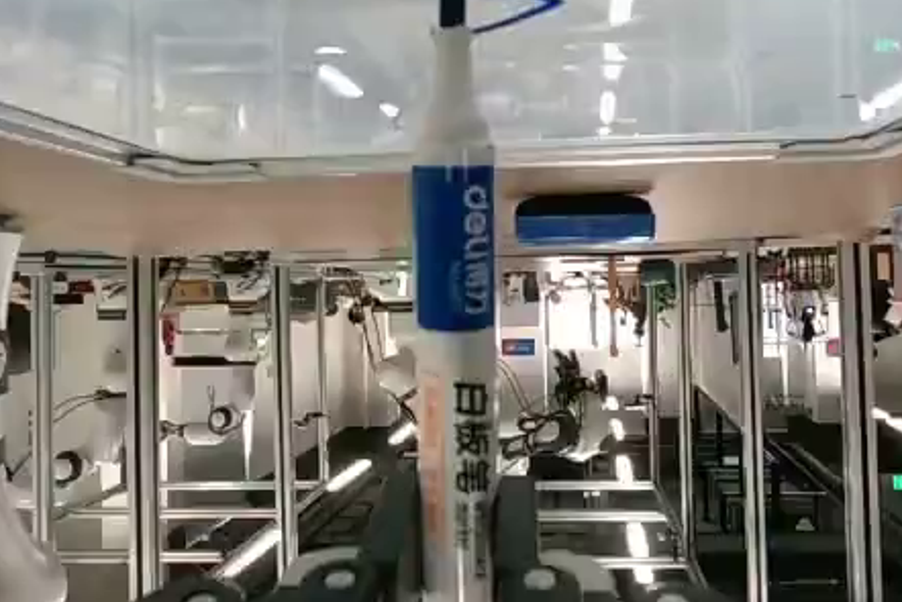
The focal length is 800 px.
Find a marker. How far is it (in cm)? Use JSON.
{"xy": [454, 149], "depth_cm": 12.2}
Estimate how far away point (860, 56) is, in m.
0.190
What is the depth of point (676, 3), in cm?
15.2
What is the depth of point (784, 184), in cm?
50.3
